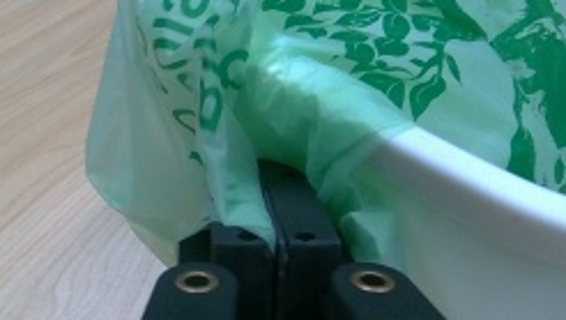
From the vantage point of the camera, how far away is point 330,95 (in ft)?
0.329

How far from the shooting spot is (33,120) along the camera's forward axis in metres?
0.288

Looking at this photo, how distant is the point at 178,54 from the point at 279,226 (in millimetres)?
42

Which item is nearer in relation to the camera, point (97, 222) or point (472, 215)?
point (472, 215)

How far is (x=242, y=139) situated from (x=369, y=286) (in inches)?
1.86

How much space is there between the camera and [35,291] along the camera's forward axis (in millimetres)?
213

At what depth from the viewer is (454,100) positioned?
0.491 feet

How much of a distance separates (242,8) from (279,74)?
17 millimetres

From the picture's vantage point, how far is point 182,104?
0.356 feet

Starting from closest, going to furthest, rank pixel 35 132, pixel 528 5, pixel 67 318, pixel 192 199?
pixel 192 199 → pixel 528 5 → pixel 67 318 → pixel 35 132

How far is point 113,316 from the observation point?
209 millimetres

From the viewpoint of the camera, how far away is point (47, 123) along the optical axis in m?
0.288

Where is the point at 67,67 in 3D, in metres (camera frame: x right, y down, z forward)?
(-0.145, -0.062, 0.325)

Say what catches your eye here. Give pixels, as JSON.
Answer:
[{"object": "green bag film", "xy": [371, 24]}]

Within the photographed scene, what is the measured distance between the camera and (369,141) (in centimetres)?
9.7

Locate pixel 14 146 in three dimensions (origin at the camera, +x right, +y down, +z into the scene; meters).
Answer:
(-0.155, -0.009, 0.272)
